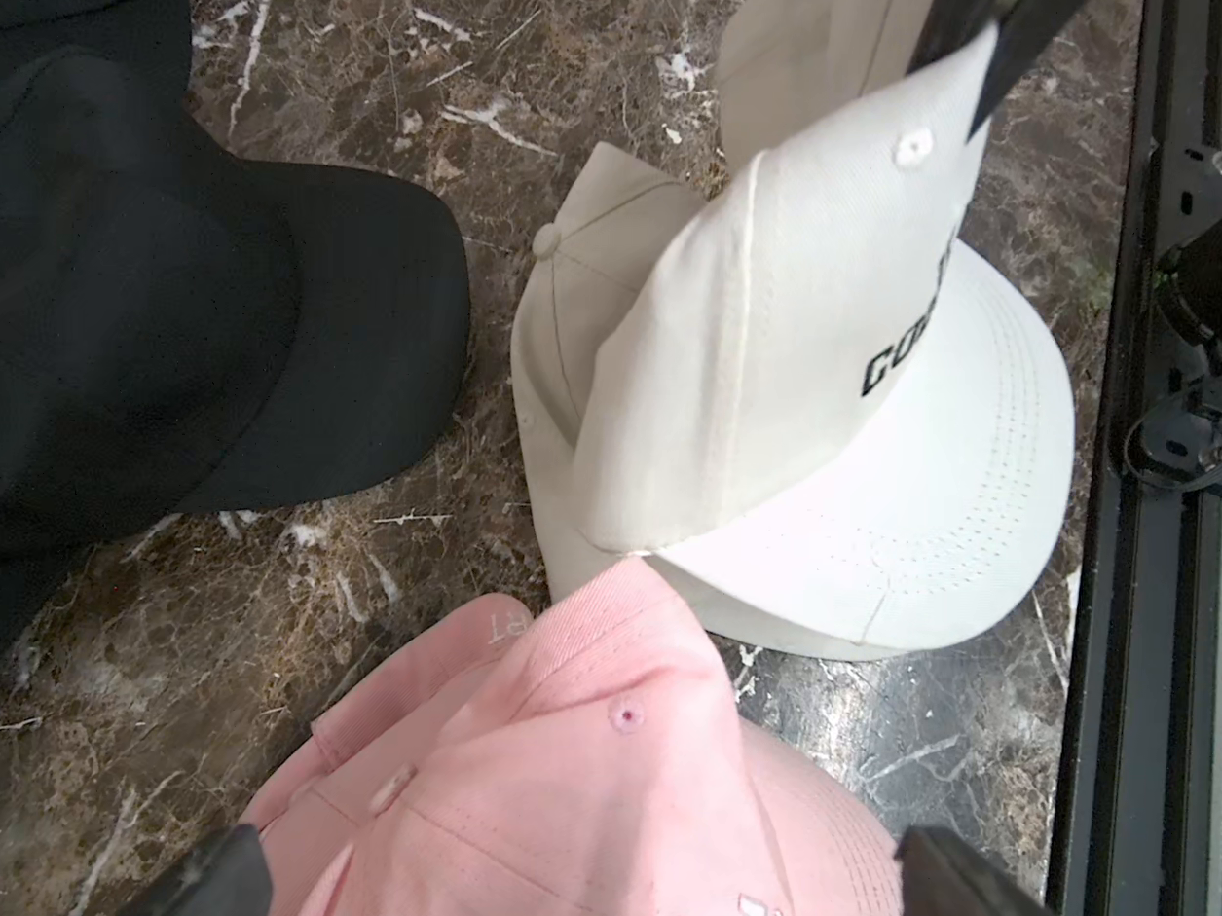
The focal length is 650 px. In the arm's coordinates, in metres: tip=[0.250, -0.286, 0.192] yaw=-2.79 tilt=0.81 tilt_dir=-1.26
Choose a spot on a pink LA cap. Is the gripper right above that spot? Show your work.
Pink LA cap: pixel (575, 880)
Where the gripper would land: (568, 812)
Offset right in the picture ≈ 0.002 m
Offset up in the picture ≈ -0.012 m
Picture right, in the arm's axes = (cos(yaw), sin(yaw)) = (cos(-2.79), sin(-2.79)) = (-0.939, -0.344)
Picture up, in the arm's axes = (-sin(yaw), cos(yaw)) = (0.344, -0.939)
Move = offset right × picture right + offset up × picture up = 0.002 × (-0.939, -0.344) + (-0.012) × (0.344, -0.939) = (-0.006, 0.011) m
New position = tip + move = (0.250, -0.286) + (-0.006, 0.011) = (0.244, -0.275) m
Distance to move = √((-0.006)² + 0.011²) = 0.013 m
Lined up (within 0.02 m)? 0.013 < 0.02, so yes
